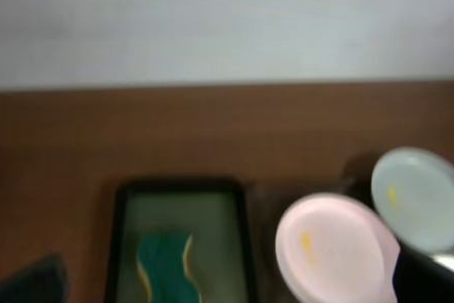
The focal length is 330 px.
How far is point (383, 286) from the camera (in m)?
0.465
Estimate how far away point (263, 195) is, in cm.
54.4
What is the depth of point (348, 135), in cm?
66.5
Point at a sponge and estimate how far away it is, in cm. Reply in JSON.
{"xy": [163, 250], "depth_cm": 43.7}
